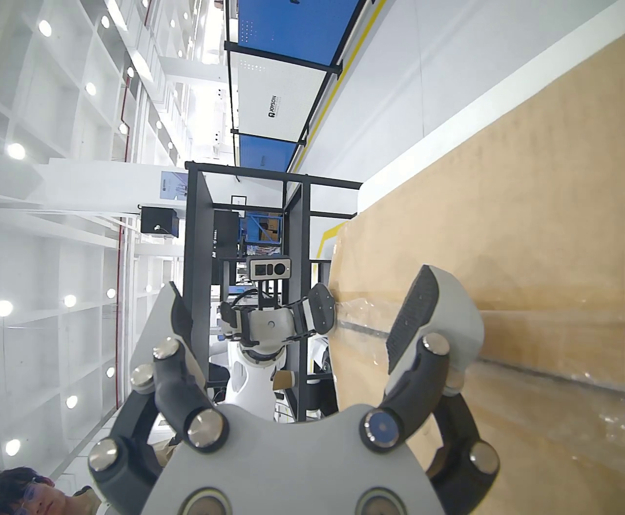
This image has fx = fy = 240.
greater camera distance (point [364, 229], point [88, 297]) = point [88, 297]
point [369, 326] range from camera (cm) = 21
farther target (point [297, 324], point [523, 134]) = point [297, 324]
